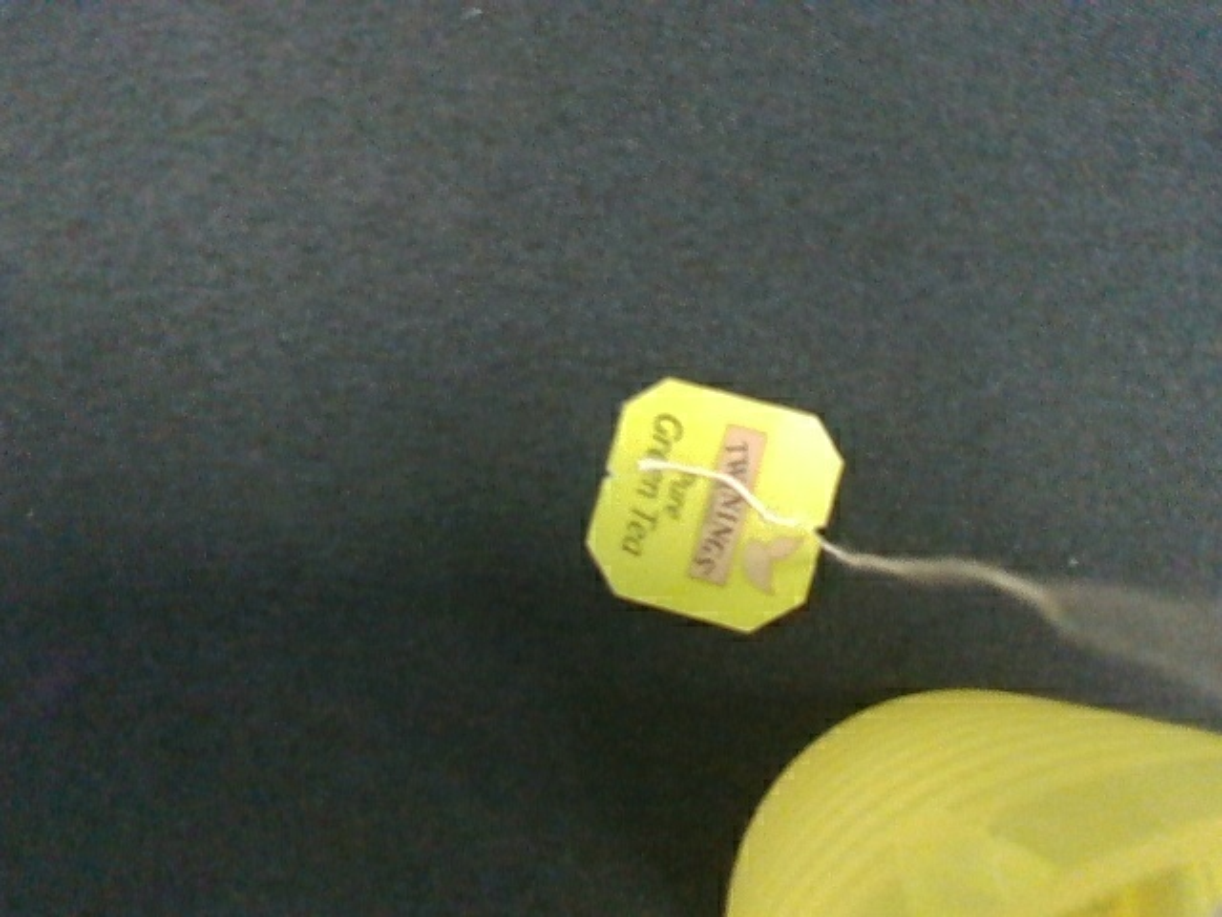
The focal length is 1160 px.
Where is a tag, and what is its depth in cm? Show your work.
Position in the image: (676, 543)
Opposite edges: (684, 614), (742, 398)
Size in pixels = √((742 - 684)² + (614 - 398)²) = 224 px
Real size ≈ 2.8 cm
Depth = focal length × real size / size in pixels = 1160 × 2.8 / 224 = 14.5 cm
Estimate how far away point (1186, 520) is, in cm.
14.6
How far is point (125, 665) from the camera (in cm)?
14.9
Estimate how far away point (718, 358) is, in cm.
14.7
